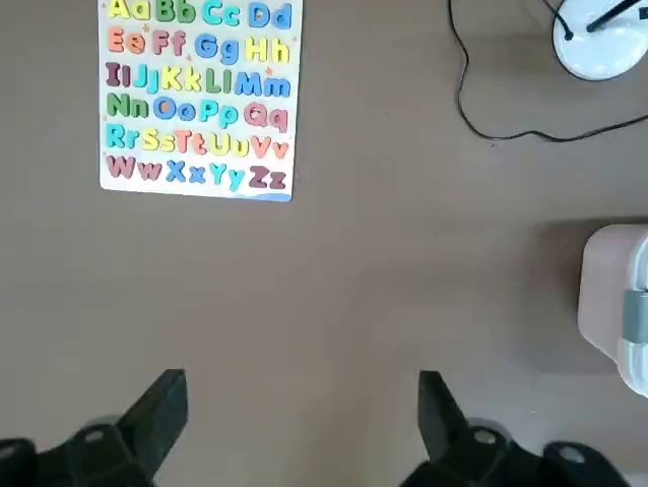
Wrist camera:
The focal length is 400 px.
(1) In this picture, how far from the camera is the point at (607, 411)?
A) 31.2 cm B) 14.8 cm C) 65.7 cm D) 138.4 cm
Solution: C
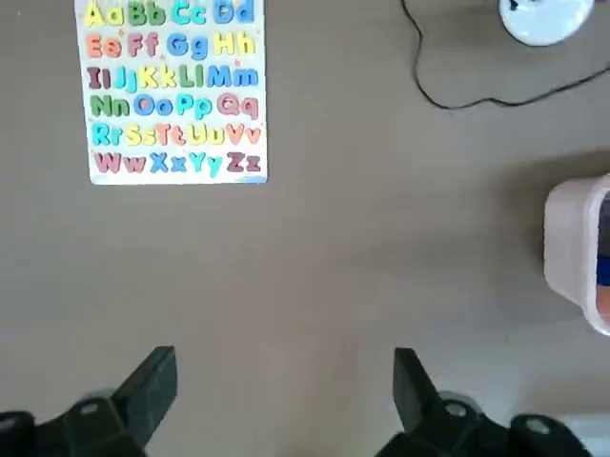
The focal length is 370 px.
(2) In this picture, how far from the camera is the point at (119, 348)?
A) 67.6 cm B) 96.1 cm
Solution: A
